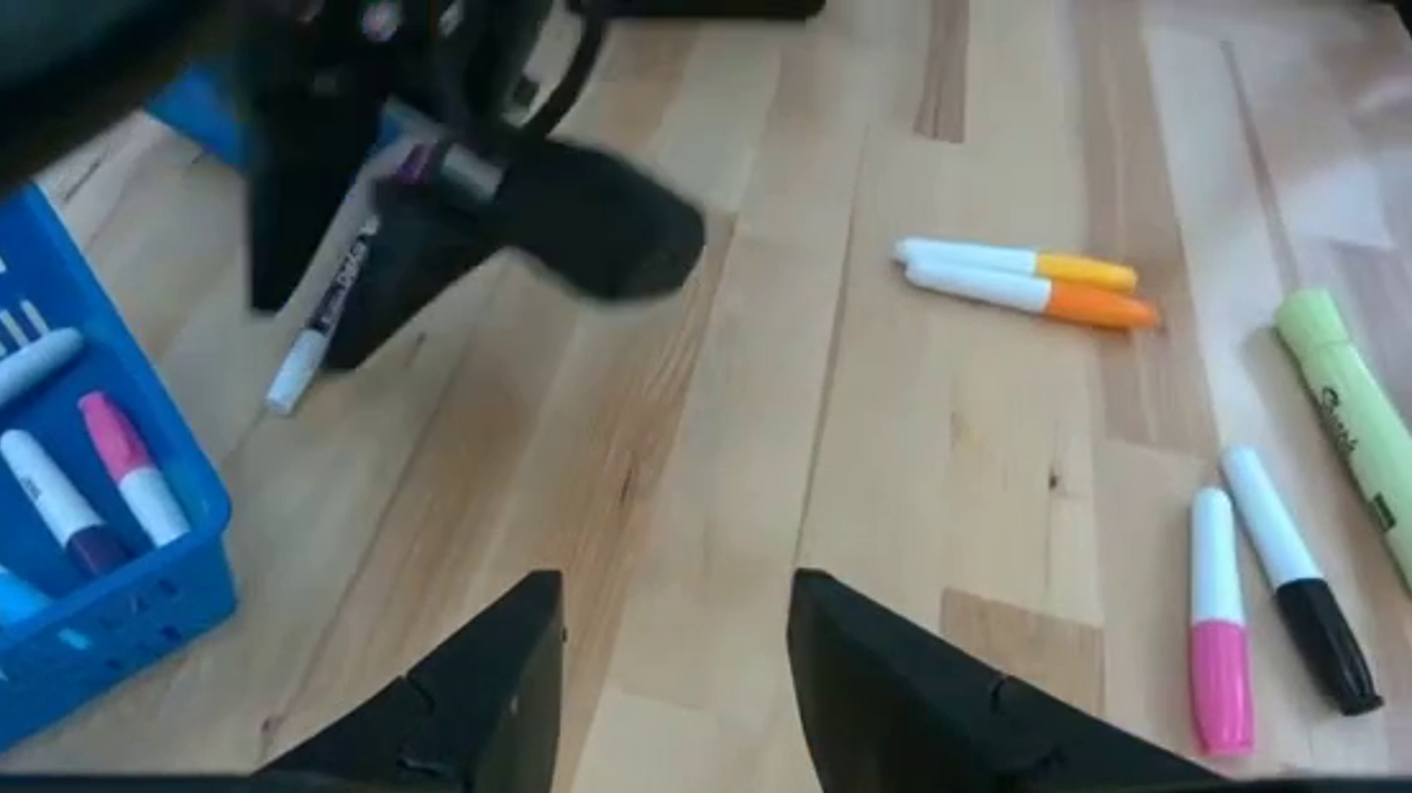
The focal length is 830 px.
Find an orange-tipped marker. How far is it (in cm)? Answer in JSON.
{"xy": [1070, 303], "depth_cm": 29.8}
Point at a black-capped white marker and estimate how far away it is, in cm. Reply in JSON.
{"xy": [1321, 630], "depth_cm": 22.7}
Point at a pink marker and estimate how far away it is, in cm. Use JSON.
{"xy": [1223, 712], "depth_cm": 21.5}
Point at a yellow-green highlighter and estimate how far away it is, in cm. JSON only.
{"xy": [1372, 436], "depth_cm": 26.4}
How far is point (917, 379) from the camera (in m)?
0.286
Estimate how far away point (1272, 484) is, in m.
0.267
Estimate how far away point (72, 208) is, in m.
0.316
